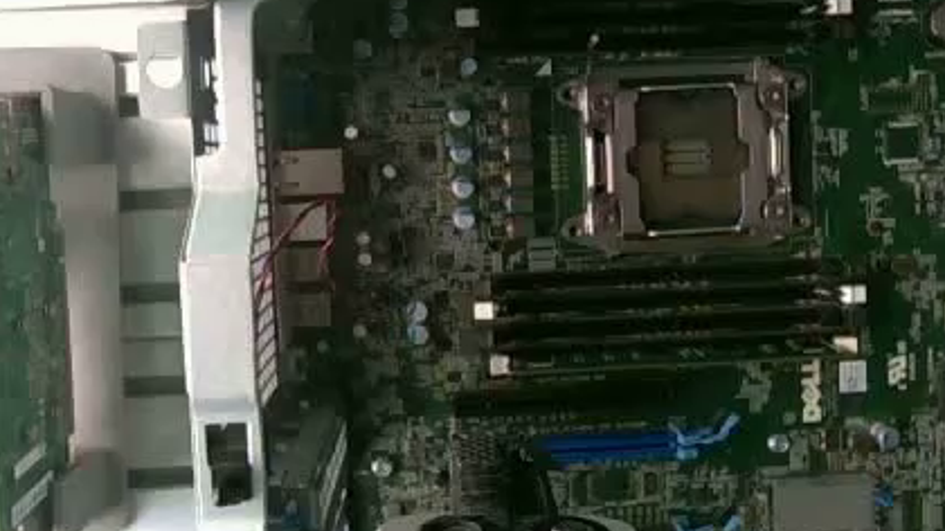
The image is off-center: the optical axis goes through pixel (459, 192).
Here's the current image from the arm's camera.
pos of the CPU socket relative to cam, x right, y down, z forward, in inches
Answer:
(3.7, -0.8, 14.1)
